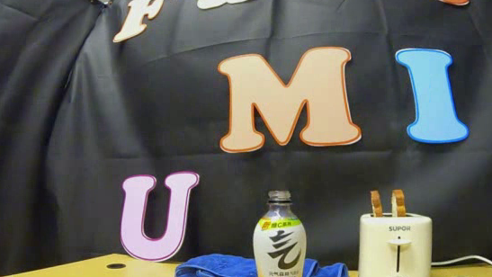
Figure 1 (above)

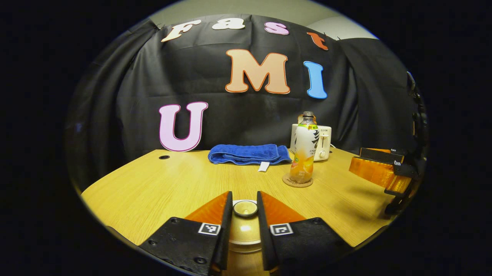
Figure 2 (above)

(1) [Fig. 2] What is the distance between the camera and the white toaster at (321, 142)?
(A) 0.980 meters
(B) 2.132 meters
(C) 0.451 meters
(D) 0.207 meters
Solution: C
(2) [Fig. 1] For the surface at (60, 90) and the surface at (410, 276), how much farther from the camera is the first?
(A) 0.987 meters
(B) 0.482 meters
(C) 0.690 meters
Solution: C
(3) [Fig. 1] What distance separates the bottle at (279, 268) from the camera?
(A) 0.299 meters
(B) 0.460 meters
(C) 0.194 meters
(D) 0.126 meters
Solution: A
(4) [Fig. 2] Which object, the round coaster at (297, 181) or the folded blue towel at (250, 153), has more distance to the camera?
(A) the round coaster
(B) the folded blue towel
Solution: B
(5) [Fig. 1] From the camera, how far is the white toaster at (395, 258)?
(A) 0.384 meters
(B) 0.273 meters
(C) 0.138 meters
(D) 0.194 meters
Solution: A
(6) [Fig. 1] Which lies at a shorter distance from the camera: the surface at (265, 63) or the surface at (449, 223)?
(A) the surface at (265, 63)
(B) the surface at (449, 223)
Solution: B
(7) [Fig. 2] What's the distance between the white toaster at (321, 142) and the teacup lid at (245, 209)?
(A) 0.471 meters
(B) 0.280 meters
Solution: A
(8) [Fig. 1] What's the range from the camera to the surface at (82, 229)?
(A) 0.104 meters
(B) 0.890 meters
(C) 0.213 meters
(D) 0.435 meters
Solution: B
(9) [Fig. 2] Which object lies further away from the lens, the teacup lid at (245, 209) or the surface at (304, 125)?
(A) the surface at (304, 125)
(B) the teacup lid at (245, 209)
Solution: A
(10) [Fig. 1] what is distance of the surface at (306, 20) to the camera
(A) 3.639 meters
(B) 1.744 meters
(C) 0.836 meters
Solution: C
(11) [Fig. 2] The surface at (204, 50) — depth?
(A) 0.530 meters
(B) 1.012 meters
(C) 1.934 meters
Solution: A
